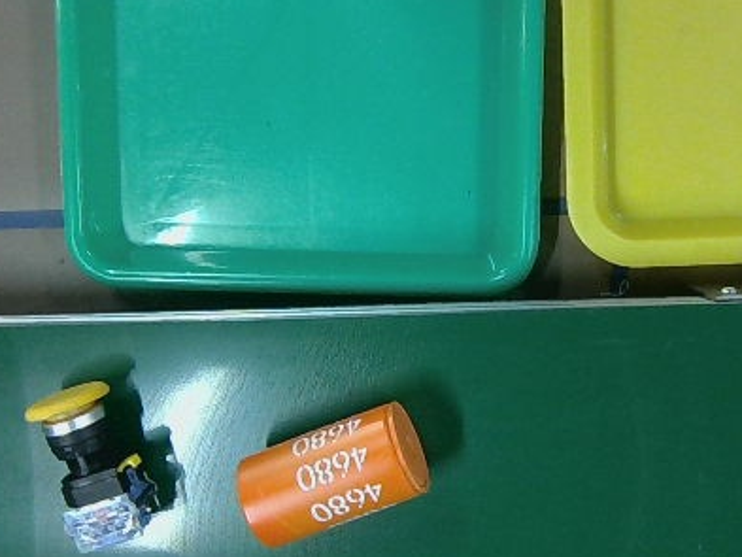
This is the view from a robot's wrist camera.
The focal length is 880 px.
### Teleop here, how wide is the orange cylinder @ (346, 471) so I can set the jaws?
Roughly 4.4 centimetres.

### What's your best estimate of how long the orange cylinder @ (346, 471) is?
Roughly 8.8 centimetres.

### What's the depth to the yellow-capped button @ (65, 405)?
Roughly 41.6 centimetres.

